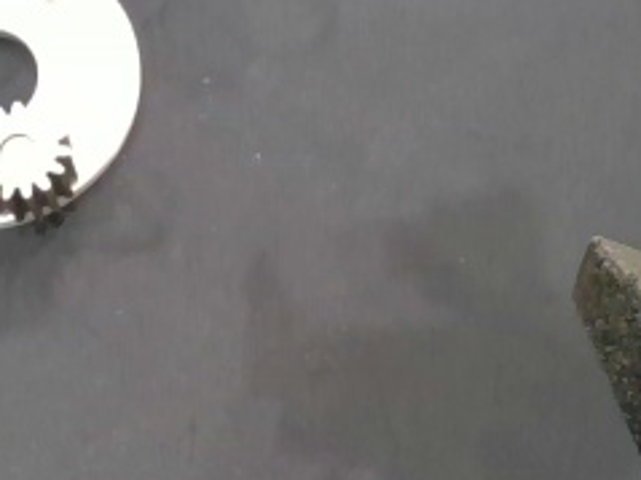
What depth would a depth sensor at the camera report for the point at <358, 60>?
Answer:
Approximately 40.4 centimeters
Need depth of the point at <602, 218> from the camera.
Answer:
Approximately 38.9 centimeters
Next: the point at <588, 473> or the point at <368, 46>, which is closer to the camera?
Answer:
The point at <588, 473>
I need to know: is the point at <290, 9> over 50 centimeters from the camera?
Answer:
No
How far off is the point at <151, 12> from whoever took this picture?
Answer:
Approximately 40.1 centimeters
